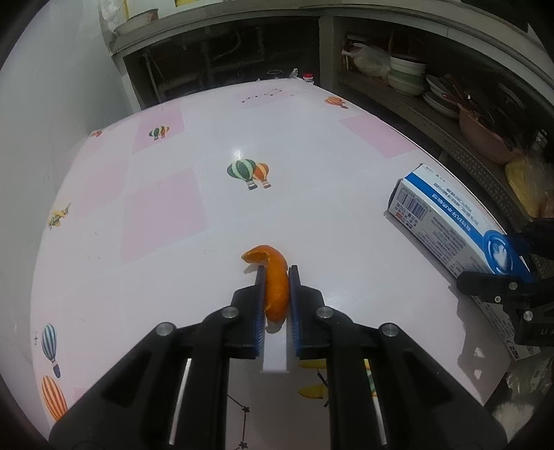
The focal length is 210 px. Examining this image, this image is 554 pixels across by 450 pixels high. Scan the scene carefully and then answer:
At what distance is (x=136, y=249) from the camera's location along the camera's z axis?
159mm

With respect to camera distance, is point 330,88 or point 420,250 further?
point 330,88

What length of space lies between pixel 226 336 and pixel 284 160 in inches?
7.18

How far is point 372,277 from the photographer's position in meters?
0.131

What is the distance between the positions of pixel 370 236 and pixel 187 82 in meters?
1.575

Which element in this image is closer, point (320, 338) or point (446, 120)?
point (320, 338)

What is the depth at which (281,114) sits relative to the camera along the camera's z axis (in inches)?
11.11

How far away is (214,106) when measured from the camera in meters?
0.328

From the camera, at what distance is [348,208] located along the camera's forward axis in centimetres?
17.0

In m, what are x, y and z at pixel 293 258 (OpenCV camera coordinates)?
(0.011, 0.027, 0.146)

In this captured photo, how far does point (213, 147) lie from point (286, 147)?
0.293 ft

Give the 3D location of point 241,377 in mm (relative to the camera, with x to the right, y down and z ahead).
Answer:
(-22, 93, 99)

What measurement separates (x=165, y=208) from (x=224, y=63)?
133.2 centimetres

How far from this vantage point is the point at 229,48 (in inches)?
38.24

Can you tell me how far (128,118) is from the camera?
15.16 inches

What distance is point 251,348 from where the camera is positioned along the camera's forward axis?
0.199 ft

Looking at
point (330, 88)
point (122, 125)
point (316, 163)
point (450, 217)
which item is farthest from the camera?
point (330, 88)
